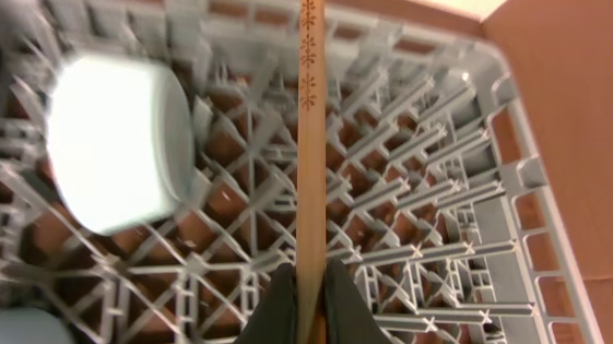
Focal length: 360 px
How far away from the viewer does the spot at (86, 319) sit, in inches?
I'd estimate 9.7 inches.
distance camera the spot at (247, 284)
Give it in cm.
The camera is 29.5 centimeters from the spot at (247, 284).
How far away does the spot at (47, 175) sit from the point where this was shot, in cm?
Looks like 26.9 centimeters.
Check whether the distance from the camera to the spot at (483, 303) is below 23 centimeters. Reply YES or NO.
NO.
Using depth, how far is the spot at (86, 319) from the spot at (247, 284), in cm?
Somewhere around 11.6 centimeters.
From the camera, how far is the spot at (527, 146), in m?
0.358 meters, roughly.
